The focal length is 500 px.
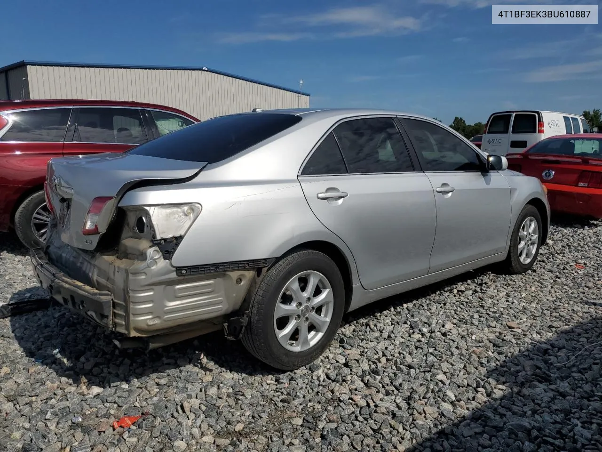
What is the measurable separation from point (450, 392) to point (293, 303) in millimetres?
1065

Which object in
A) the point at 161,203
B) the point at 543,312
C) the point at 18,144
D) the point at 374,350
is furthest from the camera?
the point at 18,144

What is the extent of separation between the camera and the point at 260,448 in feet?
8.09

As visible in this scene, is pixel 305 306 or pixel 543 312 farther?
pixel 543 312

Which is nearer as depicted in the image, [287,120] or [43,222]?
[287,120]

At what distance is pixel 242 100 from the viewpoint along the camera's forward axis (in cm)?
2847

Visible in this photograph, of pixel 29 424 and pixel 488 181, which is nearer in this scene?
pixel 29 424

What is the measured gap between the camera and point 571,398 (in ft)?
9.47

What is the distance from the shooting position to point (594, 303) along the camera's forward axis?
448 cm

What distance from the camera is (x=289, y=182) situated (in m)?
3.00

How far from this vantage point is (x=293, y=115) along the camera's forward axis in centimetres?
347

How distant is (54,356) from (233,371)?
123 centimetres

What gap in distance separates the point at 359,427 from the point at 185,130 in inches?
96.5

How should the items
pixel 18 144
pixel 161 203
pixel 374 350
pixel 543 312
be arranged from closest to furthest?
pixel 161 203
pixel 374 350
pixel 543 312
pixel 18 144

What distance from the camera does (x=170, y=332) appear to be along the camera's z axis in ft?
8.68

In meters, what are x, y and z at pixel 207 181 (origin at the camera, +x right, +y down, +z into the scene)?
(-0.50, -0.24, 2.69)

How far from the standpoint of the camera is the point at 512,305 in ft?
14.4

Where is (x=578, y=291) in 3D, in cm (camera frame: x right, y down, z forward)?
(268, 63, 484)

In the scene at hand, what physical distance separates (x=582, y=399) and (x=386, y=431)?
3.95ft

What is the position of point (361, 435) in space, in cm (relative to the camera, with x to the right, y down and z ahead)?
(31, 107, 256)

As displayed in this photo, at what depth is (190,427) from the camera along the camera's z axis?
2.62 metres

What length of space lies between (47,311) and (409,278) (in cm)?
289

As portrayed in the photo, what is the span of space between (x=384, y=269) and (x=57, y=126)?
4.49m
